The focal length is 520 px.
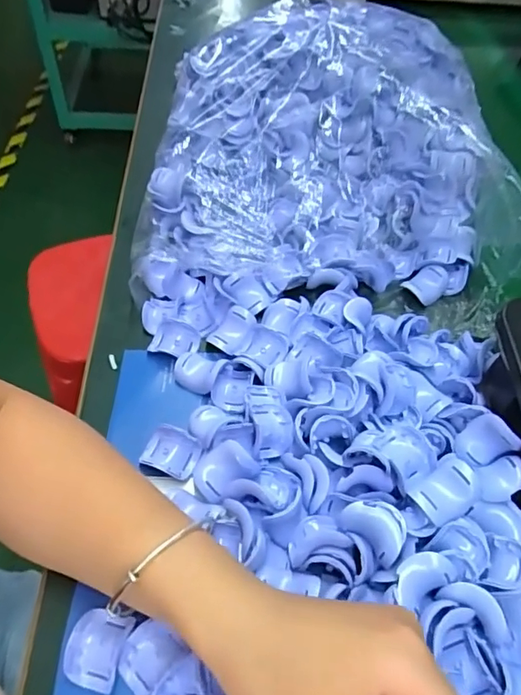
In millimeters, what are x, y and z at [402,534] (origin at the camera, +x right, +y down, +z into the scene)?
(79, 105, 289)

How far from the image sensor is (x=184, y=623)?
231 mm

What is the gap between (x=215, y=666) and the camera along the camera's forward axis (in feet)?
0.713

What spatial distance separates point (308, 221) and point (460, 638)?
32.7 cm

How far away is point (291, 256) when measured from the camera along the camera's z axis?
0.454m

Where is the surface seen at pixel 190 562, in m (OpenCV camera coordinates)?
(-0.034, 0.103, 0.246)

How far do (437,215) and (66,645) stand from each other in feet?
1.453

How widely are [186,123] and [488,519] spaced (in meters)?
0.450

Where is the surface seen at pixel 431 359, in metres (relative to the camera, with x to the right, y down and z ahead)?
(0.128, 0.009, 0.389)

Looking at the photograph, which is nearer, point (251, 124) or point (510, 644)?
point (510, 644)

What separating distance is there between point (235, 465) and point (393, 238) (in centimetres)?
27.6

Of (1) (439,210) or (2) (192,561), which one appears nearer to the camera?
(2) (192,561)

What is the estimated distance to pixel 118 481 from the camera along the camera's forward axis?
28.2 centimetres

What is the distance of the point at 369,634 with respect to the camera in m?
0.198

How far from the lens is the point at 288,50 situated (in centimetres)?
53.4

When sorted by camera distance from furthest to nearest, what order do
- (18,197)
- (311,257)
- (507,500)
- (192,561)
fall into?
(18,197) > (311,257) > (507,500) > (192,561)

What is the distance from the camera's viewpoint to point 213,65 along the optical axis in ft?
1.777

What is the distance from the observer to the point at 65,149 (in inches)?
73.79

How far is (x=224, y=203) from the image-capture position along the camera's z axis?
46.9 centimetres

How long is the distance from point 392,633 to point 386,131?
0.445m

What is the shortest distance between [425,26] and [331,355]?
0.418 m

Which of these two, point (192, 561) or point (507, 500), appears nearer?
point (192, 561)

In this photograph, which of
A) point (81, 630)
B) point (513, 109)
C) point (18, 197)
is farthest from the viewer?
point (18, 197)
